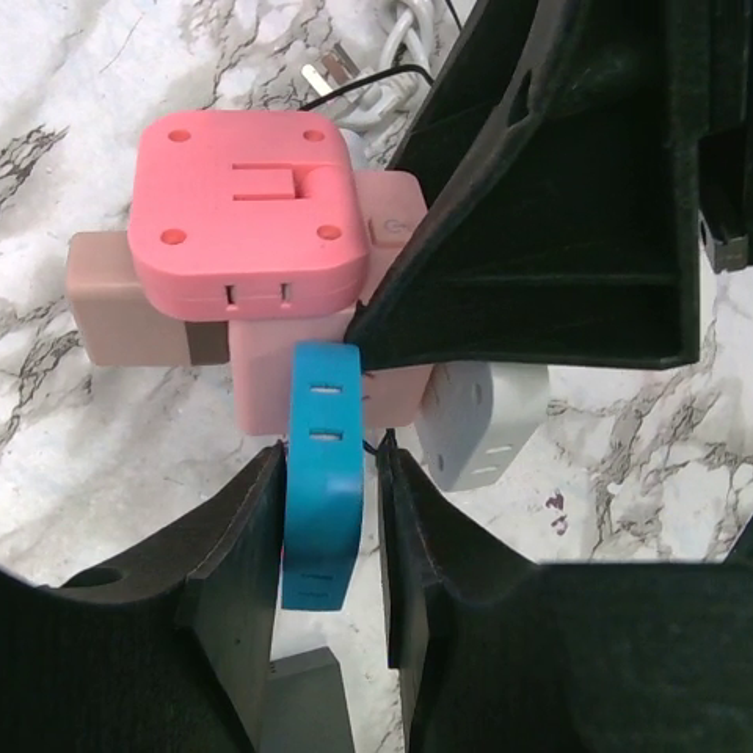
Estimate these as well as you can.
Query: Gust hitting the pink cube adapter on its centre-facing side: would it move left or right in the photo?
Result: left
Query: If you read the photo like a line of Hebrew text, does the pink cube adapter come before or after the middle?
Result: after
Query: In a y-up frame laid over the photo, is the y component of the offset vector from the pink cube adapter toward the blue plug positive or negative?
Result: negative
